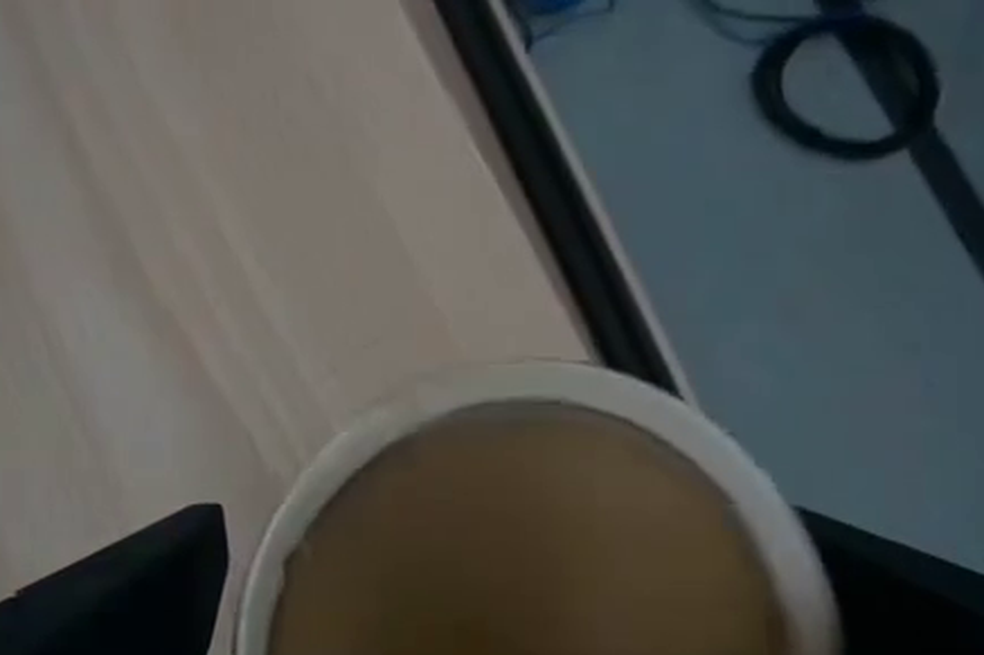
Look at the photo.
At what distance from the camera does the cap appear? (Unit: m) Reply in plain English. The cap appears at a camera distance of 0.075m.
